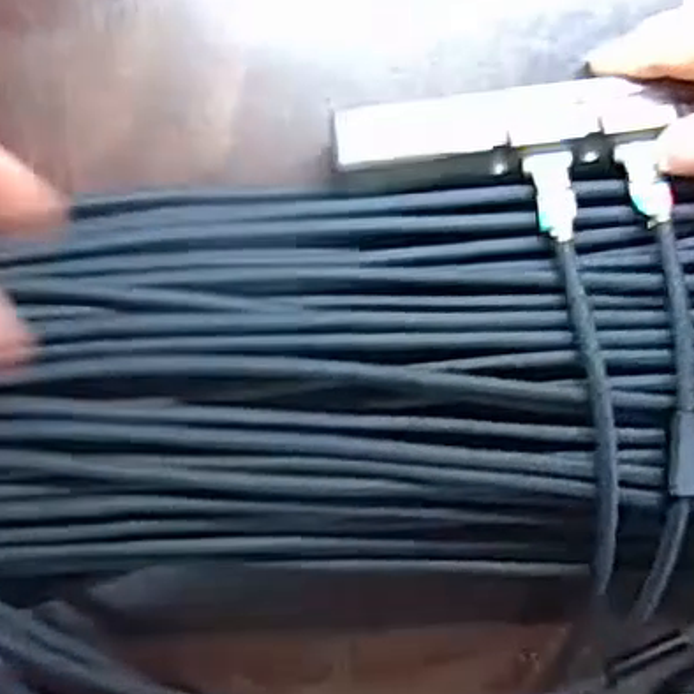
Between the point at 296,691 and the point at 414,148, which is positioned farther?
the point at 296,691

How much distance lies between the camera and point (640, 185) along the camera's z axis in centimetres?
24.3

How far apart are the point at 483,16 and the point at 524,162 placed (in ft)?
0.143

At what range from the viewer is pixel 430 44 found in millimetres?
259

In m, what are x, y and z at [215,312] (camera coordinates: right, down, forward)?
(-0.030, -0.008, 0.243)

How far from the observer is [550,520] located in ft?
0.822

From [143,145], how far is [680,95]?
12.9 centimetres

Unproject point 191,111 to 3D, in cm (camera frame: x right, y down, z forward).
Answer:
(-3.8, -5.8, 25.6)

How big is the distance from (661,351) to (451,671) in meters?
0.101

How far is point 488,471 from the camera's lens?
0.251m

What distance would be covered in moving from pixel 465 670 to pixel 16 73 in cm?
18.7

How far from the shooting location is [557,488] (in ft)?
0.811

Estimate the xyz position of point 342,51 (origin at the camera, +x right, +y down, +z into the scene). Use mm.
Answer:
(-1, -73, 257)

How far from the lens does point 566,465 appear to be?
0.245m

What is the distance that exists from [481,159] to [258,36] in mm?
63

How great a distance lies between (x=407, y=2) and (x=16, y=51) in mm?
96

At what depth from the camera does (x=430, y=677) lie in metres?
0.278

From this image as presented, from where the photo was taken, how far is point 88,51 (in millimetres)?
253

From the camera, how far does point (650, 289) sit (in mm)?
239

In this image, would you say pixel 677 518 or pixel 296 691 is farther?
pixel 296 691
